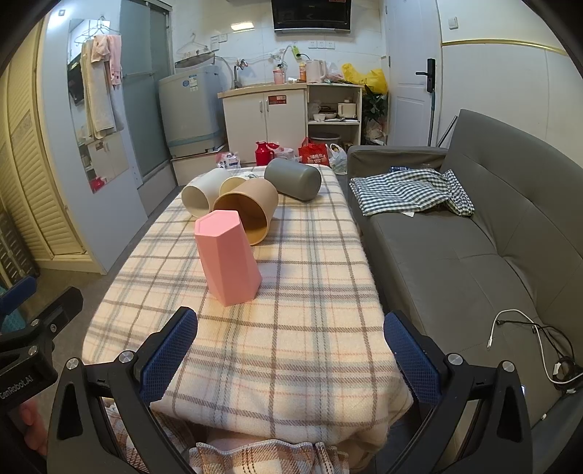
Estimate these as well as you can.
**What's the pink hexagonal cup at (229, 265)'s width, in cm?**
Maybe 5.5 centimeters.

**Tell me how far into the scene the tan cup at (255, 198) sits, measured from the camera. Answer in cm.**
The camera is 29.5 centimeters from the tan cup at (255, 198).

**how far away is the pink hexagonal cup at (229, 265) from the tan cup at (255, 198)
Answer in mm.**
Roughly 113 millimeters.

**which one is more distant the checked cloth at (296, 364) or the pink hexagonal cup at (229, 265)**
The pink hexagonal cup, by depth.

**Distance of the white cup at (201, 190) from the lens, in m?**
It's roughly 0.369 meters from the lens.

